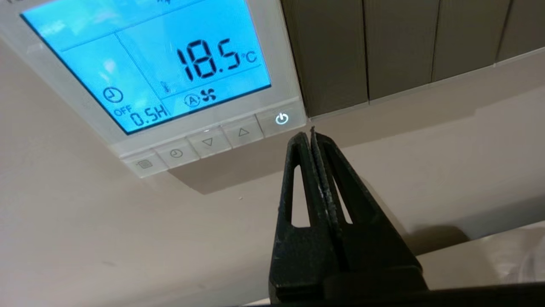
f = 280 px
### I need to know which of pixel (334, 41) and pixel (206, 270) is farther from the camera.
pixel (206, 270)

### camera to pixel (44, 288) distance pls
24.5 cm

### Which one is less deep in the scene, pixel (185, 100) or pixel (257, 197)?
pixel (185, 100)

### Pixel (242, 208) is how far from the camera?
20.5 cm

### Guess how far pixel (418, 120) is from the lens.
16.9 cm

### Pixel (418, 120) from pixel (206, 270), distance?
22.3 cm

